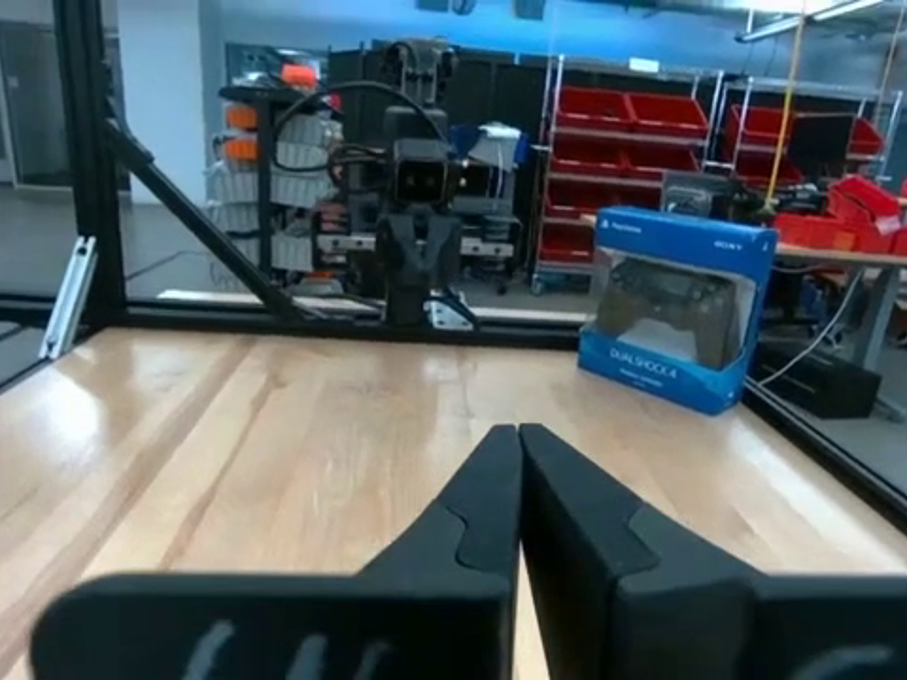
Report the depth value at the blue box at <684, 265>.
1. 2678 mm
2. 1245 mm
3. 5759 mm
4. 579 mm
4

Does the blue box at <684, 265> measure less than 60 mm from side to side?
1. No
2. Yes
1

